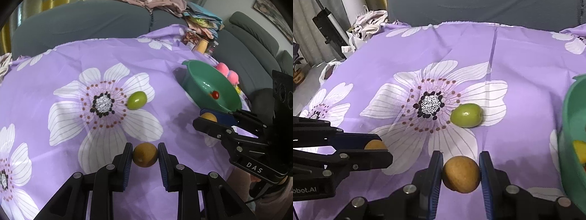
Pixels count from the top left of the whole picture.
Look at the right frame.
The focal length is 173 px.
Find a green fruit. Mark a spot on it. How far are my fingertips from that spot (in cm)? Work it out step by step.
Where the fingertips would meet: at (463, 161), depth ≈ 12.9 cm
Green fruit: at (466, 115), depth ≈ 23.5 cm
Ahead = object depth − fingertip depth = 23.5 − 12.9 = 10.6 cm
Right of the fingertips ≈ 0.5 cm
Down from the fingertips ≈ -3.4 cm
Straight-line distance = √(ahead² + right² + down²) = √(10.6² + 0.5² + (-3.4)²) = 11.1 cm
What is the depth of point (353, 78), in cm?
38.4
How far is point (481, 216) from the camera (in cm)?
16.1
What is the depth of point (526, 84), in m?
0.253
